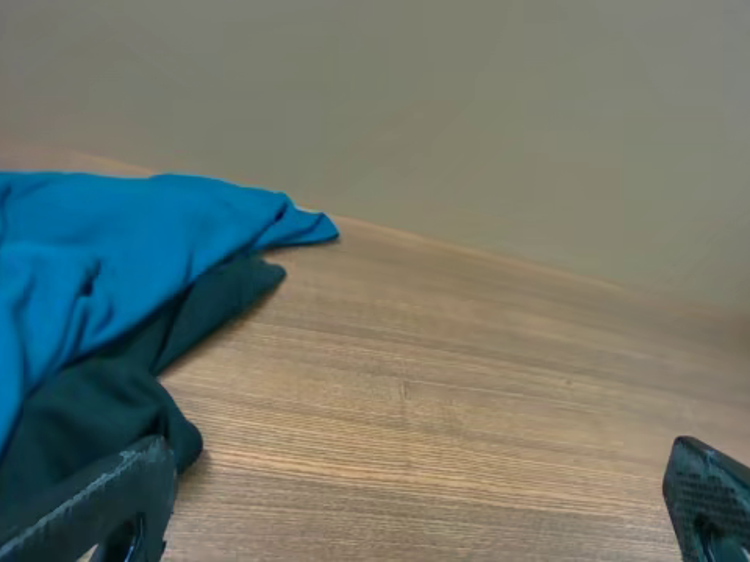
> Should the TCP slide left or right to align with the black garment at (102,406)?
left
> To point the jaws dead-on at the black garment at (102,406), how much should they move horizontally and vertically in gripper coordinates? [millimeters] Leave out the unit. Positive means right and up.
[-158, -92]
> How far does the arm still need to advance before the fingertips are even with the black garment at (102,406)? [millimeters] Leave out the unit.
124
